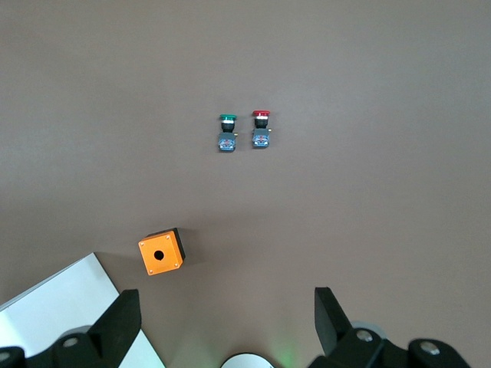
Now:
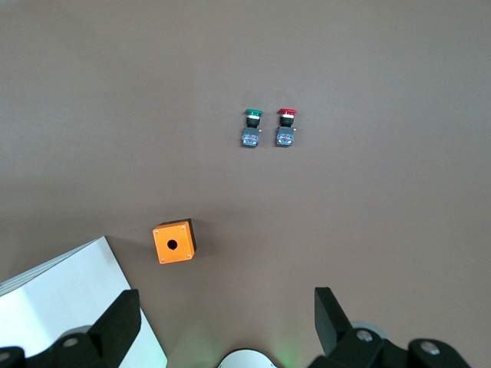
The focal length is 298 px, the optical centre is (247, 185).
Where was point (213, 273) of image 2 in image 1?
[204, 280]
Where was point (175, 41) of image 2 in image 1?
[144, 54]
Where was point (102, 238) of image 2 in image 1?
[91, 254]
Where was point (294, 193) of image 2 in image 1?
[276, 193]
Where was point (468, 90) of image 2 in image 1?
[439, 75]
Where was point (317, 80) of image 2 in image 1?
[288, 79]
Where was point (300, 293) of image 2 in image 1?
[292, 292]
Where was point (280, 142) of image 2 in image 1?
[256, 144]
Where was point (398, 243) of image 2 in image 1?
[386, 234]
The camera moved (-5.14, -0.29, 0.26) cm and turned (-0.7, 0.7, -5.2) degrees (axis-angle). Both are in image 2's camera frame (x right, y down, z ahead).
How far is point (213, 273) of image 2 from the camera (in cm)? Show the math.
Match in image 1: (204, 280)
Lens distortion: small
Corrected for the turn = (204, 280) rotated by (0.7, -0.7, 5.2) degrees = (192, 272)
Shift in x = 192 − 213 = -21 px
Pixels from centre = 192 − 247 = -55 px
Depth = (focal length × move right − pixels from centre × move ahead) ÷ shift = (298 × (-5.14) − (-55) × 0.26) ÷ (-21) = (-1531.72 − (-14.3)) ÷ (-21) = -1517.42 ÷ (-21) = 72.3 cm
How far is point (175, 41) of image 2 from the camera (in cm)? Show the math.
Match in image 1: (144, 54)
Lens distortion: small
Corrected for the turn = (144, 54) rotated by (0.7, -0.7, 5.2) degrees = (152, 40)
Shift in x = 152 − 175 = -23 px
Pixels from centre = 152 − 247 = -95 px
Depth = (focal length × move right − pixels from centre × move ahead) ÷ shift = (298 × (-5.14) − (-95) × 0.26) ÷ (-23) = (-1531.72 − (-24.7)) ÷ (-23) = -1507.02 ÷ (-23) = 65.5 cm
